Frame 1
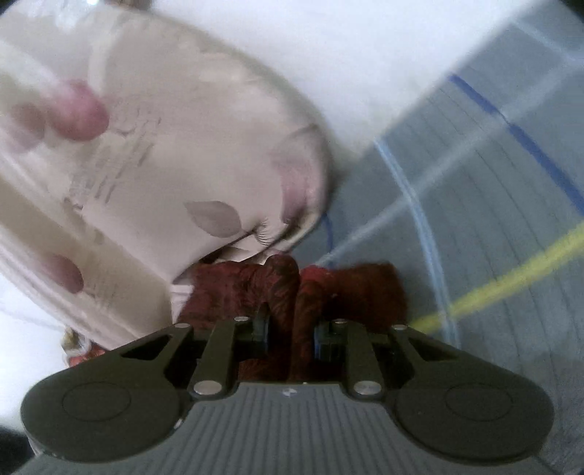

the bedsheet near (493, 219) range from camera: 123 millimeters
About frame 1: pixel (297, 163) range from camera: 284 millimeters
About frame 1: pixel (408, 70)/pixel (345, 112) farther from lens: pixel (345, 112)
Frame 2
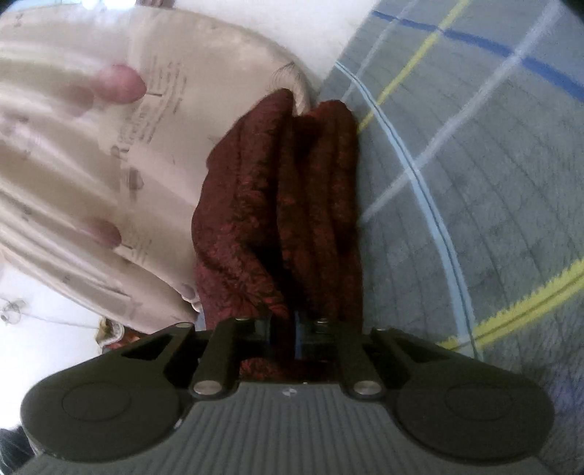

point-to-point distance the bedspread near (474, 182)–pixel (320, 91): 349 millimeters
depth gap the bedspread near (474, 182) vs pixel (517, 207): 25 millimeters
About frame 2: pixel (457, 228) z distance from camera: 108 millimeters
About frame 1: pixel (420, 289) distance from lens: 153 millimeters
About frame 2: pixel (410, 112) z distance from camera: 167 millimeters
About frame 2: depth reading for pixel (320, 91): 376 millimeters
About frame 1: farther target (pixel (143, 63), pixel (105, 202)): pixel (105, 202)
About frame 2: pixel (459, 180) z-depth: 113 millimeters
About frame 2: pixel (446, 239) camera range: 113 millimeters
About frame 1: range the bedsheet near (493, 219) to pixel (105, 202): 406 millimeters
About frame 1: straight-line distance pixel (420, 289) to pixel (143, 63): 338 millimeters
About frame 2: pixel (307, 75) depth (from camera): 374 millimeters
